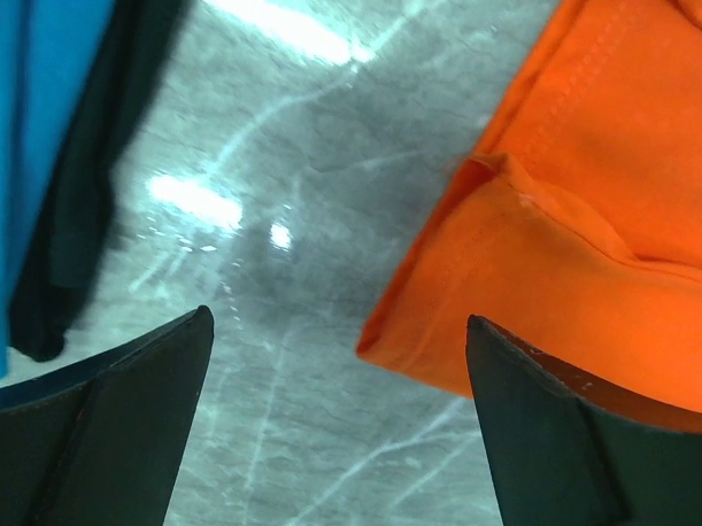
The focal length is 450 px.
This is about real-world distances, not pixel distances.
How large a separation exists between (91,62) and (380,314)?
0.129 metres

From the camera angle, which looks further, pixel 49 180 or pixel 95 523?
pixel 49 180

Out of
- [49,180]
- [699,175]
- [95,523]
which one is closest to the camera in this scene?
[95,523]

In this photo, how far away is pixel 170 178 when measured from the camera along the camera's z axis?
0.168 metres

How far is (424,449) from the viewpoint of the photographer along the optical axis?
0.211 metres

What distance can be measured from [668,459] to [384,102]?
0.445 ft

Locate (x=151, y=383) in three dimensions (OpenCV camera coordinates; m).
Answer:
(-0.047, 0.029, 0.106)

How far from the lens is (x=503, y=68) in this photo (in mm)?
155

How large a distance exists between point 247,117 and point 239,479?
16.9 centimetres

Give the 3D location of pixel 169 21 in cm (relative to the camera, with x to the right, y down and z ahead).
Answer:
(-5.8, -7.7, 14.3)

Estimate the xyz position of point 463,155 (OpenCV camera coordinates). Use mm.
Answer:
(41, -39, 165)

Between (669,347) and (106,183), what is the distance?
233 millimetres

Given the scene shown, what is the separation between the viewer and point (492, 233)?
157 mm

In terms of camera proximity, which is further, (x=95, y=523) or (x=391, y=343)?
(x=391, y=343)

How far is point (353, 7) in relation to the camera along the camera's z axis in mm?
149

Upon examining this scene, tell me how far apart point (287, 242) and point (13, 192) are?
0.088m

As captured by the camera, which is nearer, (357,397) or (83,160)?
(83,160)

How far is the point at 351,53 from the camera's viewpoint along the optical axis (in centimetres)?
15.3

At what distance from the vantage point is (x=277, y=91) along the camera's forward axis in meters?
0.157

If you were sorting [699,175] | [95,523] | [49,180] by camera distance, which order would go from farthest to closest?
[699,175] → [49,180] → [95,523]

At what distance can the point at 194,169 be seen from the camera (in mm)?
167

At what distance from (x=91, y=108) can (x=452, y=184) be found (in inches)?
4.84

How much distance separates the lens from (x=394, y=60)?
0.505ft
